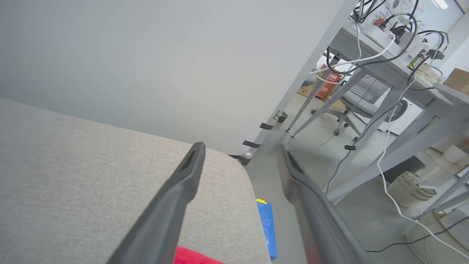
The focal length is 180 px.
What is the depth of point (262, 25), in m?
0.434
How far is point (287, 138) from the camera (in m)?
1.573
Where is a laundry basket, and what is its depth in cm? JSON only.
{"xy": [407, 193], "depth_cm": 131.7}
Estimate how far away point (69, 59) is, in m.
0.446
